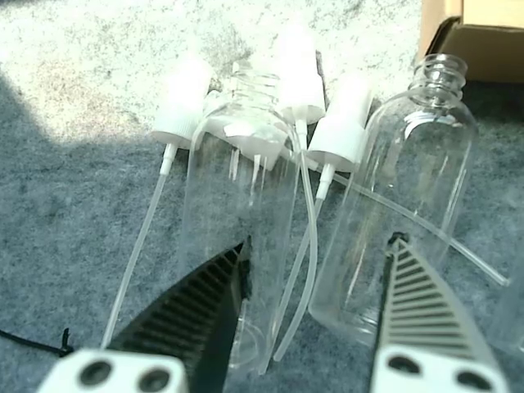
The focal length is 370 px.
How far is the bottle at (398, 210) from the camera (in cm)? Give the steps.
Actual size ≈ 12.4 cm
Opposite edges: (357, 340), (449, 55)
Size in the image = √((449 - 357)² + (340 - 55)²) = 299 px
Depth = focal length × actual size / size in the image = 370 × 12.4 / 299 = 15.3 cm
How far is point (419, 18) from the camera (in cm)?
17.8
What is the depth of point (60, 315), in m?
0.185
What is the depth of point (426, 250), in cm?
16.1
